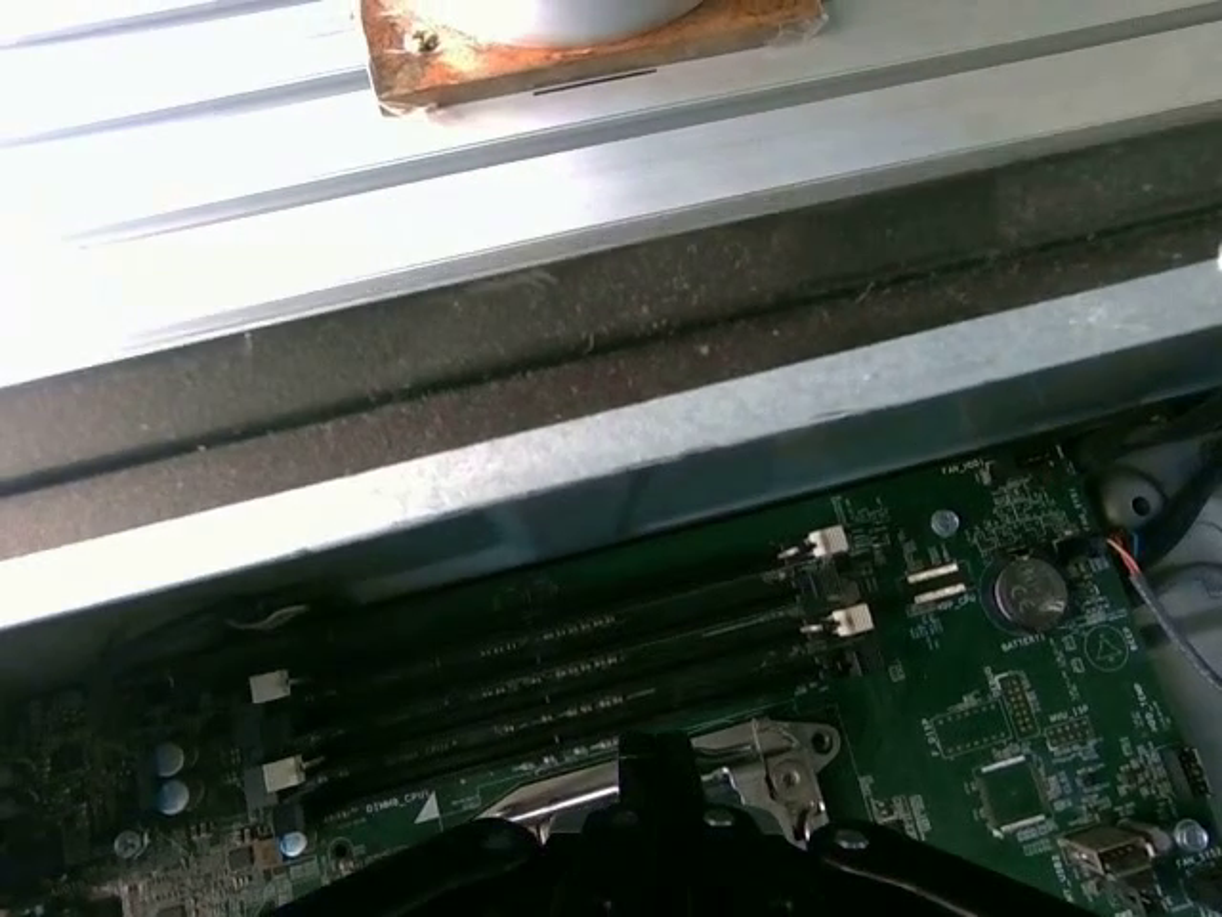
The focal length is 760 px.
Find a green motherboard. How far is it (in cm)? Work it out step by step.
Location: (986, 688)
Edges: (174, 683), (1155, 680)
Apparent size = √((1155 − 174)² + (683 − 680)²) = 981 px
True size ≈ 26.3 cm
Distance from the camera = focal length × true size / apparent size = 760 × 26.3 / 981 = 20.4 cm
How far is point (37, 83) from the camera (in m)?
0.255
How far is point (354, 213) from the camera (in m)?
0.248
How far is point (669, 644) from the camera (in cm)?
19.9
